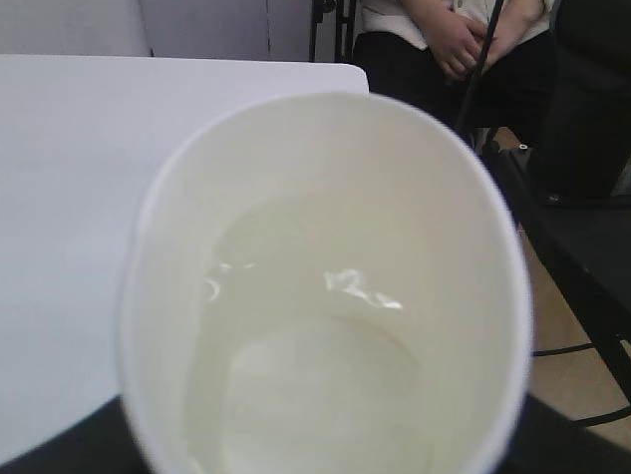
Question: Which is nearer to the camera, would you say: the point at (584, 197) or the person at (445, 38)?
Answer: the point at (584, 197)

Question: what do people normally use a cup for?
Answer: holding drinks

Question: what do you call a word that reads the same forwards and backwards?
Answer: it's called a palindrome.

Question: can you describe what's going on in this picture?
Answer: a pale cup with some clear liquid in it fills the middle of the view, seen from above and a bit blurry. behind it there's a smooth white surface, and someone in dark bottoms is partly visible at the top with their hands together. black furniture or equipment and some dark cables are over on the right.

Question: I want to know how far the point at (386, 73) is from the camera. Measure in m.
Answer: 1.047 m

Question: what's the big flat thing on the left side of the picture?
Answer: it's a smooth white surface that looks like a tabletop.

